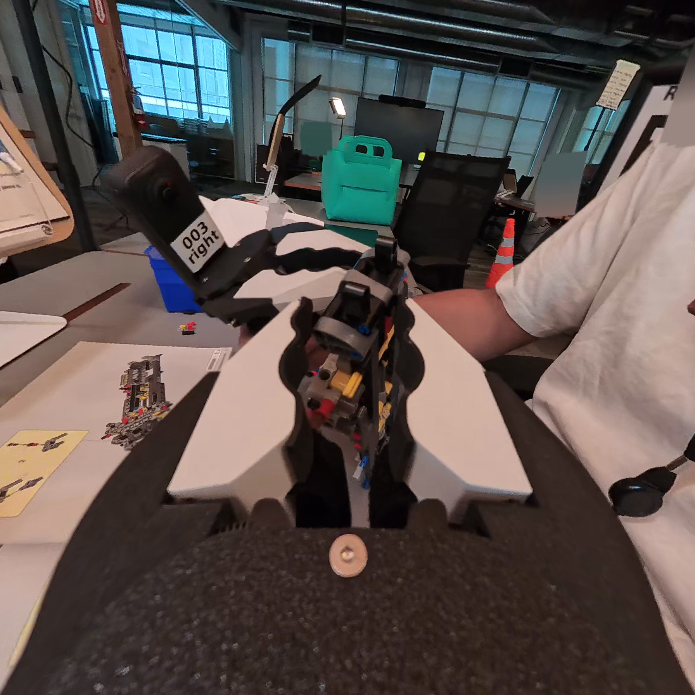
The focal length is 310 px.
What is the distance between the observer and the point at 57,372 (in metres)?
0.366

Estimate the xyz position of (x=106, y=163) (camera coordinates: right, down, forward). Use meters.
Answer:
(-3.602, -2.765, 4.674)

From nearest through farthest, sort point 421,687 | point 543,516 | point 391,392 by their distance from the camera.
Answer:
point 421,687, point 543,516, point 391,392

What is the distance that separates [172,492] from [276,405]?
2.9 centimetres

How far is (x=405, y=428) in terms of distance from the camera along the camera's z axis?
76 millimetres

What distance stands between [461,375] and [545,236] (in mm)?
4559

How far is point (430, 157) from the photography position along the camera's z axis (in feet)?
4.433

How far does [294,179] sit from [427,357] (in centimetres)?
320.9

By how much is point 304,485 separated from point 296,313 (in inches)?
7.63

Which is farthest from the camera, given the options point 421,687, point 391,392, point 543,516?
point 391,392

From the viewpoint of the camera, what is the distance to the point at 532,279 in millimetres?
383

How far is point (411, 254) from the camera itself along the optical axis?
1.378 m

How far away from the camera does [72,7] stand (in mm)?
4037

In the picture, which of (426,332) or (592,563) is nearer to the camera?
(592,563)

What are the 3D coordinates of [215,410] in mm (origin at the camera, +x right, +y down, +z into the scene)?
(-34, 16, 82)

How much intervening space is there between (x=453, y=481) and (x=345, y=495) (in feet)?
0.734

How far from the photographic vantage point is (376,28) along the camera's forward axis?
4.562 meters

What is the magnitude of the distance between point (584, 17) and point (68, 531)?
6.310m

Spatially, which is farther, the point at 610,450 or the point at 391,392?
the point at 610,450

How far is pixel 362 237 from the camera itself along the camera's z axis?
1.111m

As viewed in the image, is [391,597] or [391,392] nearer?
[391,597]

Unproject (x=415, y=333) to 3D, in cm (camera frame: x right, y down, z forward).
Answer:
(2.4, -0.5, 11.0)

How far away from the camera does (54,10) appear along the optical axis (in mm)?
3792
